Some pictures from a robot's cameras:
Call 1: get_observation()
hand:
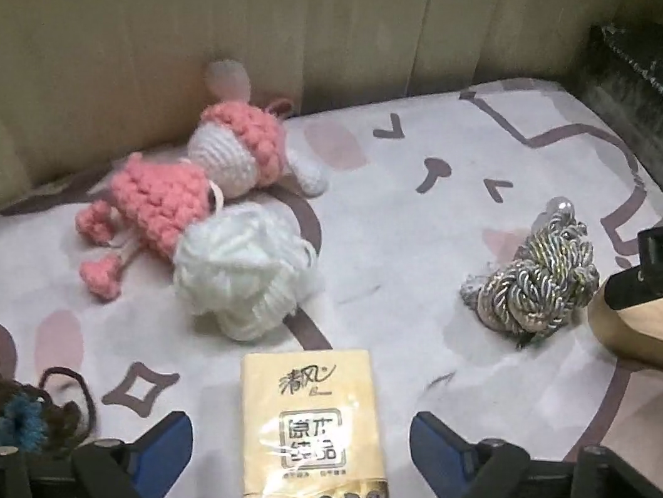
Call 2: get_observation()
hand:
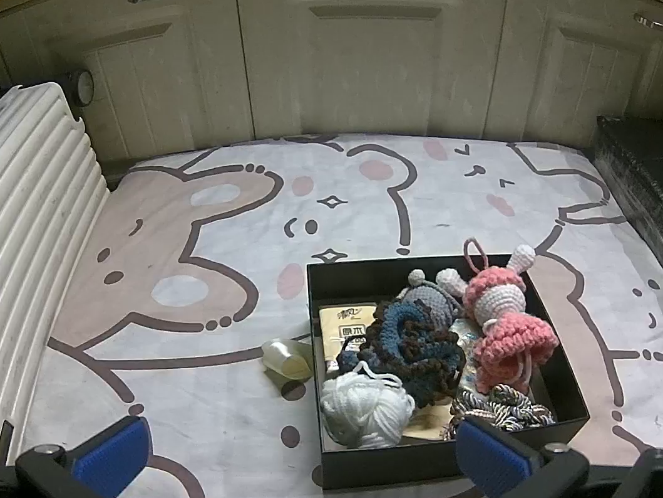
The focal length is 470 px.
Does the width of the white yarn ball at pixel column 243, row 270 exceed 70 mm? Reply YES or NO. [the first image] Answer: NO
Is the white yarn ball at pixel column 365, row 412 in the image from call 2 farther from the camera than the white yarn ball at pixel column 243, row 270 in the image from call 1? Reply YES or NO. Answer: YES
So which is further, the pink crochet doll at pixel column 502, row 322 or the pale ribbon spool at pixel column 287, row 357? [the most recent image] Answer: pale ribbon spool
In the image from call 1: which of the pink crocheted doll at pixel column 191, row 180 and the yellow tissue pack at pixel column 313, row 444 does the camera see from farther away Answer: pink crocheted doll
